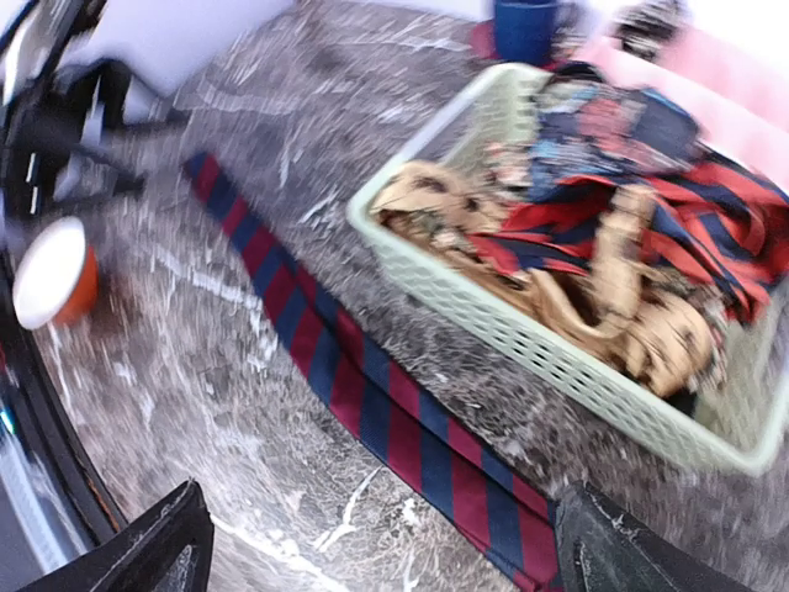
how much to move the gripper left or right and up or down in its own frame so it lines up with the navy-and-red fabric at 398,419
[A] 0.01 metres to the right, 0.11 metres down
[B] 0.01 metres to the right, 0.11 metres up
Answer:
[A] 0.01 metres to the right, 0.11 metres down
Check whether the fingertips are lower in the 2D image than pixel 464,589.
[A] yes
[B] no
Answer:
[B] no
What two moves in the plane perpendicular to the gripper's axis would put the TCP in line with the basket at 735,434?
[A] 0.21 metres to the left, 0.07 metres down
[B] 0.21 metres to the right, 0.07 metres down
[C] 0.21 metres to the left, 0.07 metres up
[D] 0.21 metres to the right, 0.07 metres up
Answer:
[B] 0.21 metres to the right, 0.07 metres down
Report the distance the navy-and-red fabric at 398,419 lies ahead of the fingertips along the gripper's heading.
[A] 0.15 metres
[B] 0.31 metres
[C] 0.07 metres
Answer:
[A] 0.15 metres
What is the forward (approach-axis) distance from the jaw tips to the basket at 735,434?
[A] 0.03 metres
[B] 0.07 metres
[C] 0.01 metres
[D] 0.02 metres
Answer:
[B] 0.07 metres
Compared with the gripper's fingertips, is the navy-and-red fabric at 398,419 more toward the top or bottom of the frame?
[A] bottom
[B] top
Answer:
[B] top
